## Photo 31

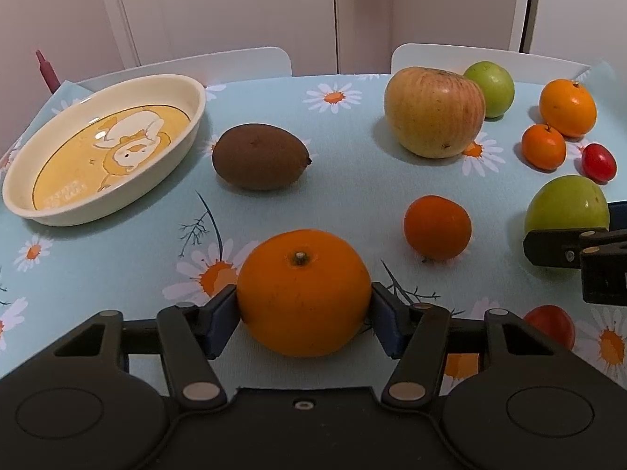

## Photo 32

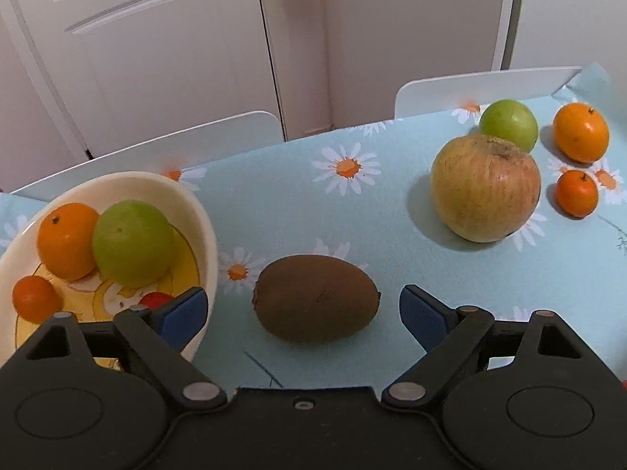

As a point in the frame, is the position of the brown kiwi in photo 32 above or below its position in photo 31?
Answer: below
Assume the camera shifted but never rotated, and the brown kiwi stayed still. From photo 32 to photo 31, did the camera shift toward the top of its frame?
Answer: no
